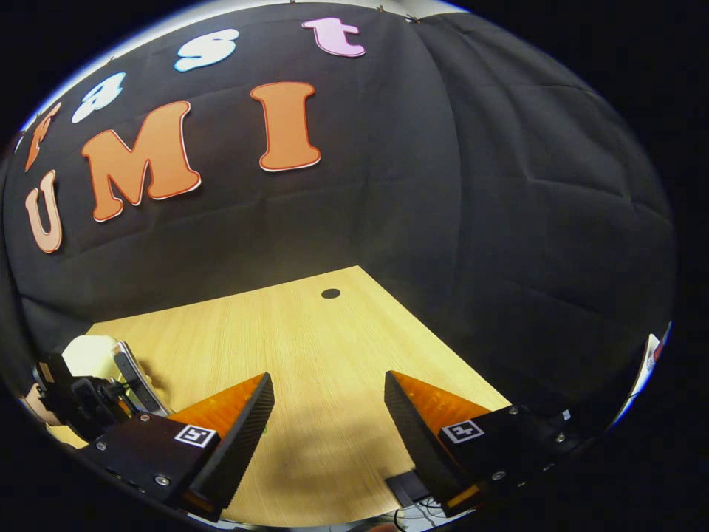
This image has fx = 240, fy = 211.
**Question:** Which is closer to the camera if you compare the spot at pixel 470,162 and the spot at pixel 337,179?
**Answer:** The spot at pixel 470,162, I think.

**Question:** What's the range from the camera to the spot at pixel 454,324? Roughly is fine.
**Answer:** Roughly 71 centimeters.

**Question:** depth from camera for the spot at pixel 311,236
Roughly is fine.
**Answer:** It's about 66 centimeters away.

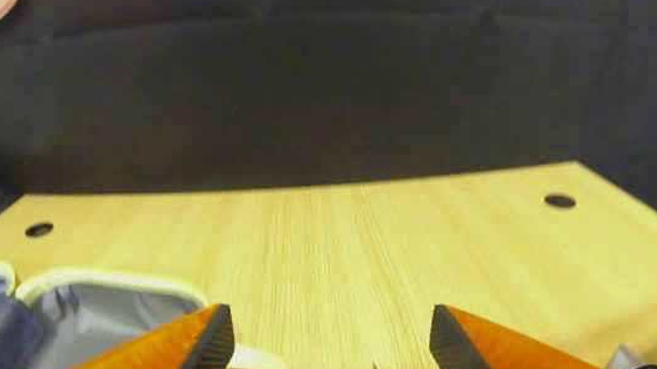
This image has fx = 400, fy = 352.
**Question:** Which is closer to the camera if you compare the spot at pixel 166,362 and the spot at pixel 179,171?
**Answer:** The spot at pixel 166,362, I think.

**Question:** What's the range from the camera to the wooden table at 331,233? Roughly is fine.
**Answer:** Roughly 57 centimeters.

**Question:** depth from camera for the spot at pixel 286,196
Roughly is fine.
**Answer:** It's about 67 centimeters away.

